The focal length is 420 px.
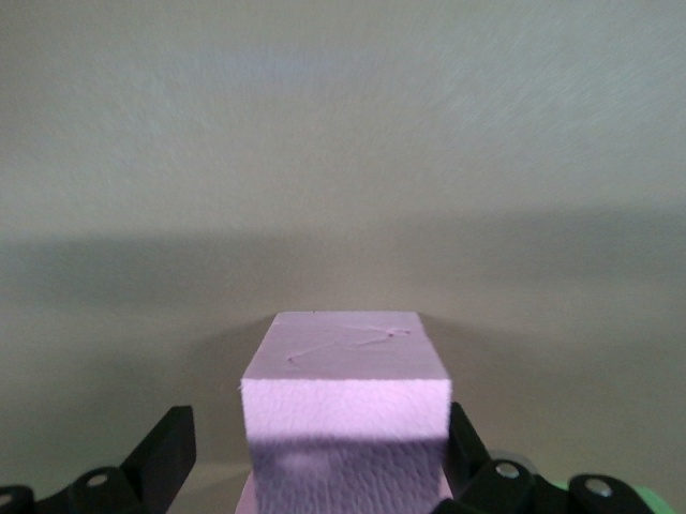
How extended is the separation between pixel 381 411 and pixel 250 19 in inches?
6.02

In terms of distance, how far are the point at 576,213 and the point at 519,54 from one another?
69 millimetres

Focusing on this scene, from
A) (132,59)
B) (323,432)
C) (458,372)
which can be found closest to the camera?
(323,432)

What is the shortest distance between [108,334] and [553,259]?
20.4cm

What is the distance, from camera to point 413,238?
0.585ft

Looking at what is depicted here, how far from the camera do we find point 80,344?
0.634 ft

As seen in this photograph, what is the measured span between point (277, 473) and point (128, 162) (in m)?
0.14

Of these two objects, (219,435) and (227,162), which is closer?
(227,162)

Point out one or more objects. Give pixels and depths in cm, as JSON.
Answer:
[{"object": "pale pink block", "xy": [343, 402], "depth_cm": 12.3}]

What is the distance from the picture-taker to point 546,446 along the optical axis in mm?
198

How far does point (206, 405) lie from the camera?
198mm

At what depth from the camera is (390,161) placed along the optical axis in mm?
172

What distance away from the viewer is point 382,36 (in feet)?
0.53

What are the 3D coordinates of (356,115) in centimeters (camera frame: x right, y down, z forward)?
(0.4, -5.8, 16.8)

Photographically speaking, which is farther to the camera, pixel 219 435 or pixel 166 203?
pixel 219 435

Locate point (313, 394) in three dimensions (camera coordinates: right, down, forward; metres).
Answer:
(-0.009, 0.040, 0.122)

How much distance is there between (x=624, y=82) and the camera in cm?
16.3

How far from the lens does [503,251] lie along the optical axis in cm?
17.9
